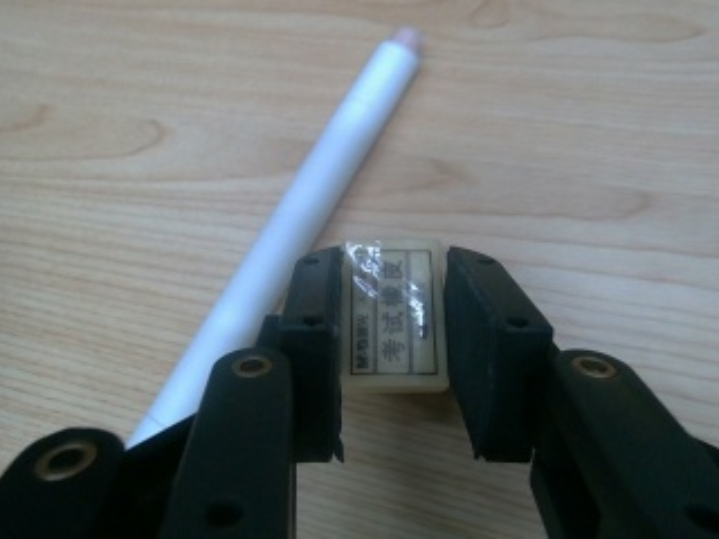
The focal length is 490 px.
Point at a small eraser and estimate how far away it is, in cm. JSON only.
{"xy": [394, 311], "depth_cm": 9.3}
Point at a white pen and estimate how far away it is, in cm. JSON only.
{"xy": [248, 299], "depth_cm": 11.5}
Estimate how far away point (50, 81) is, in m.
0.157
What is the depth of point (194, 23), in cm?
16.0
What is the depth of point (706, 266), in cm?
11.3
